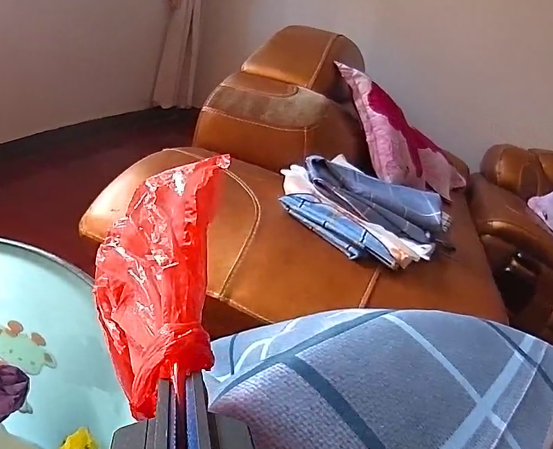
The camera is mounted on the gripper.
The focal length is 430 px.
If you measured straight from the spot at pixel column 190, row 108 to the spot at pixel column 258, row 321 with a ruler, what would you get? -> approximately 226.7 cm
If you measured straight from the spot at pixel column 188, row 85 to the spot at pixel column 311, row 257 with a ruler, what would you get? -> approximately 208.7 cm
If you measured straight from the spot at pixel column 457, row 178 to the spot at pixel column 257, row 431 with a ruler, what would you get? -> approximately 203.9 cm
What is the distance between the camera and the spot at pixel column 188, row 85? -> approximately 259.9 cm
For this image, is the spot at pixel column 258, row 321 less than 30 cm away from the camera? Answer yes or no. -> no
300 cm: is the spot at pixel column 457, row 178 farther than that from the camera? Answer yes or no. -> no
